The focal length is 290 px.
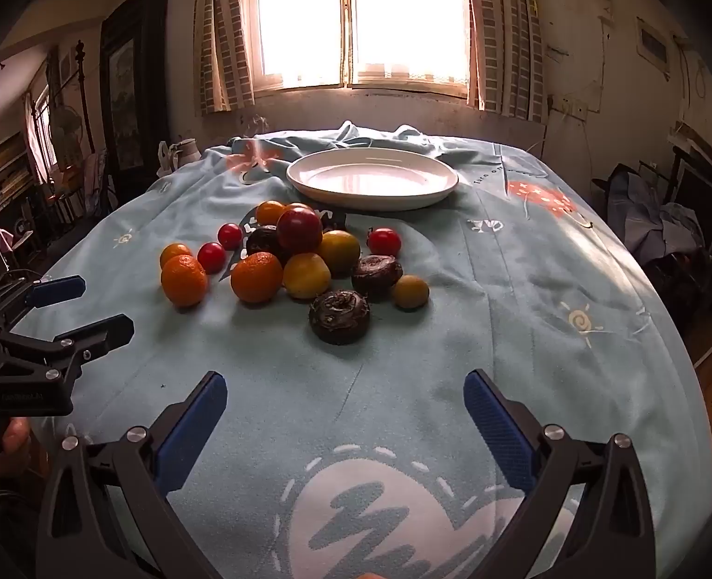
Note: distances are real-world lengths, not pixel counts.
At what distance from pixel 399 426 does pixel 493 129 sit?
4.248ft

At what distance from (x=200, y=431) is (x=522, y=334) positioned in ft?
0.638

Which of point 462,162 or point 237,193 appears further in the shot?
point 462,162

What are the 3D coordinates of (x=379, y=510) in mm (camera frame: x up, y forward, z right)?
(-97, 98, 11)

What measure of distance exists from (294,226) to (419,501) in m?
0.202

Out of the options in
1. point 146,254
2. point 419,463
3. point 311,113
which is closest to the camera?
point 419,463

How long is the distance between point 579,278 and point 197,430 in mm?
330

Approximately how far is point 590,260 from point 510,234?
0.113 m

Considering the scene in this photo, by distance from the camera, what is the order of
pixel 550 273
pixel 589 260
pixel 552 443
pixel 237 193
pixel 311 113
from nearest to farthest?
pixel 552 443 < pixel 550 273 < pixel 589 260 < pixel 237 193 < pixel 311 113

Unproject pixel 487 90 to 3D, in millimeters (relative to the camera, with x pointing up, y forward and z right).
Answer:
(706, 752, 472)

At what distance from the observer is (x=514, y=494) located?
0.096 meters

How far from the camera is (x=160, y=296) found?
234mm

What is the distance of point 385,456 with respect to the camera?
0.403ft

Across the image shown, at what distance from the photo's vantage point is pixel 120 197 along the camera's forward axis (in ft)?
4.649

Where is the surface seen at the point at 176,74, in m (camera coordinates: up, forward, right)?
(1.258, 1.050, -1.032)

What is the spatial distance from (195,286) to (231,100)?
4.302 ft

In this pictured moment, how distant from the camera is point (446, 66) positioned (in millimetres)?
886

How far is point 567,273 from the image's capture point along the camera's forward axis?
23.6 cm

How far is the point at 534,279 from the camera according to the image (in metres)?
0.231

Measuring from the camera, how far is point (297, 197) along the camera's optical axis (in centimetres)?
34.9

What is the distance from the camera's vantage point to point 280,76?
106.4 centimetres

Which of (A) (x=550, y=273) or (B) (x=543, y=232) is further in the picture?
(B) (x=543, y=232)

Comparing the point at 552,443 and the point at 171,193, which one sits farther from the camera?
the point at 171,193
